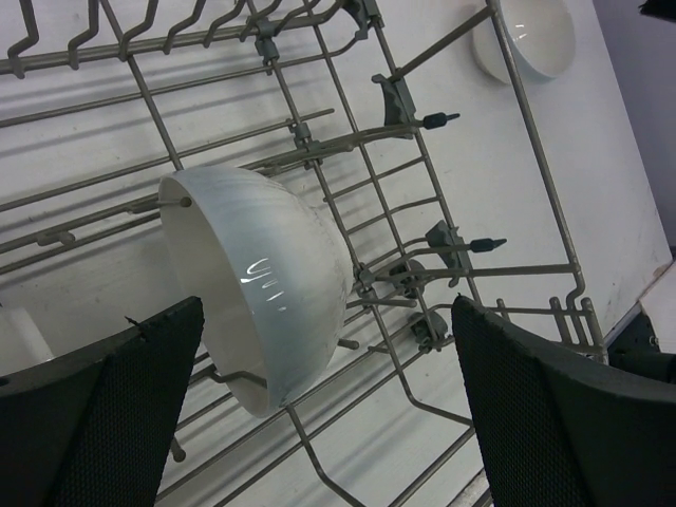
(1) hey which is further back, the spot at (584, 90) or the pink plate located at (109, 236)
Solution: I can't see the pink plate here.
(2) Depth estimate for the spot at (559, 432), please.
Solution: 7.9 centimetres.
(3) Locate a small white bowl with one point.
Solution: (259, 286)
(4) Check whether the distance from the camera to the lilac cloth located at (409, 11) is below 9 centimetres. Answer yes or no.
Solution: I don't see any lilac cloth in this image.
